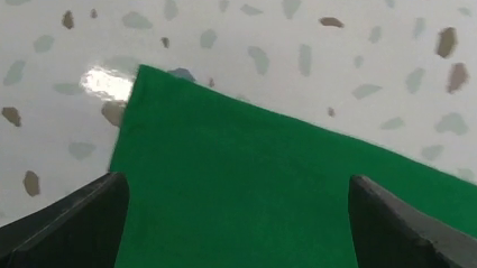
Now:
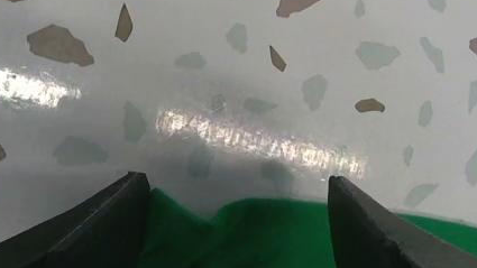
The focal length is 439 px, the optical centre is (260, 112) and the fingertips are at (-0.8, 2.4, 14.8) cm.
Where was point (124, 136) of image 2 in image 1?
[163, 14]
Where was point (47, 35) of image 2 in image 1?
out of view
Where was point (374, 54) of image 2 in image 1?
out of view
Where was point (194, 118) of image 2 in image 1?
[207, 12]
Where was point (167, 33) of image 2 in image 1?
out of view
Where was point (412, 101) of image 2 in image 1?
[365, 24]
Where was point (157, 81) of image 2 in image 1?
out of view
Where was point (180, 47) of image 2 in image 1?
out of view
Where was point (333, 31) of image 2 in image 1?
out of view
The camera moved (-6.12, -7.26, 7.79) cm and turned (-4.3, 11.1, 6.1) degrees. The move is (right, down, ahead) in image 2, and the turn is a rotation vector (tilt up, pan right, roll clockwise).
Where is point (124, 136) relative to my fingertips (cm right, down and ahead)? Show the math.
Match in image 1: (163, 14)
Lens distortion: small
With the camera's turn undone = (163, 14) rotated by (4.3, -11.1, -6.1) degrees = (53, -13)
Disparity in y = -13 - 136 = -149 px
Pixels from centre = -13 - 112 = -125 px
Depth = (focal length × move down - pixels from centre × move ahead) / disparity = (439 × (-7.26) - (-125) × 7.79) / (-149) = (-3187.14 - (-973.75)) / (-149) = -2213.39 / (-149) = 14.9 cm
Right of the camera = (x - centre x) × depth / focal length = (124 - 260) × 14.9 / 439 = -4.6 cm
Down from the camera = (y - centre y) × depth / focal length = (136 - 112) × 14.9 / 439 = 0.8 cm
Offset = (right, down, depth) - fingertips = (-4.6, 0.8, 14.9) - (-0.8, 2.4, 14.8) = (-3.8, -1.6, 0.1) cm
Is that point where the fingertips would close? maybe
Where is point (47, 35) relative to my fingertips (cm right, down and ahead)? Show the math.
Match in image 1: out of view, so can't triangulate
Estimated depth ≈ 14.3 cm
Right of the camera = (x - centre x) × depth / focal length = (47 - 260) × 14.3 / 439 = -6.9 cm
Down from the camera = (y - centre y) × depth / focal length = (35 - 112) × 14.3 / 439 = -2.5 cm
Offset = (right, down, depth) - fingertips = (-6.9, -2.5, 14.3) - (-0.8, 2.4, 14.8) = (-6.1, -4.9, -0.5) cm
Is that point where the fingertips would close? no
